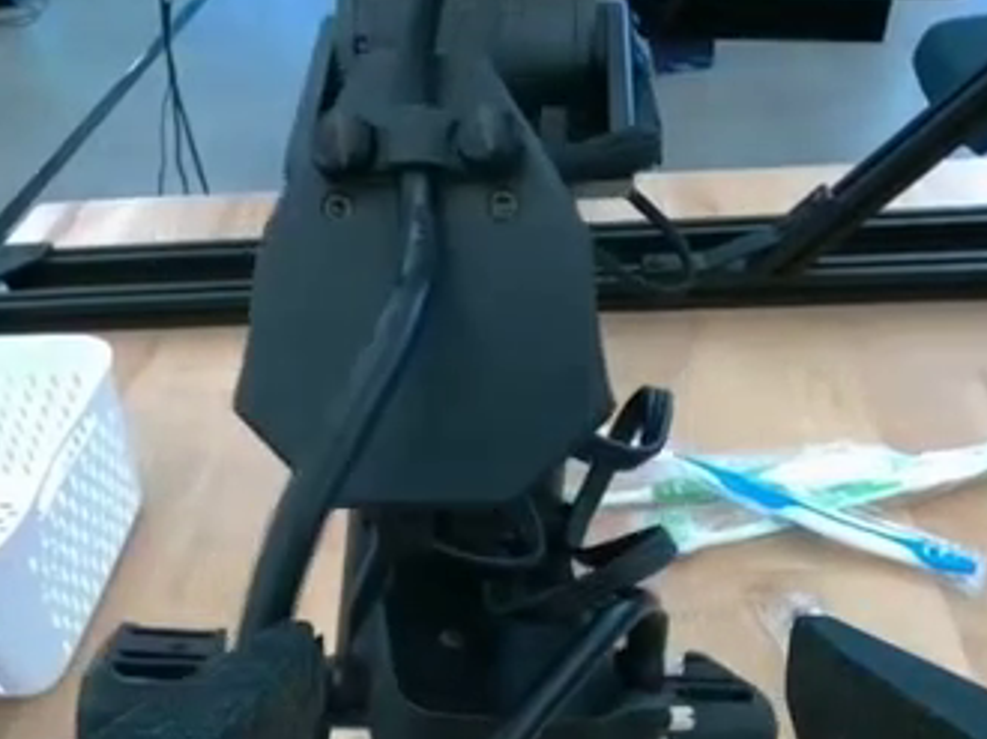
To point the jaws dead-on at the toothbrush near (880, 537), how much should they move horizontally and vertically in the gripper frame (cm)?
right by 17.2, down by 10.8
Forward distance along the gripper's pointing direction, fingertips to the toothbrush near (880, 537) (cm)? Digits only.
28.5
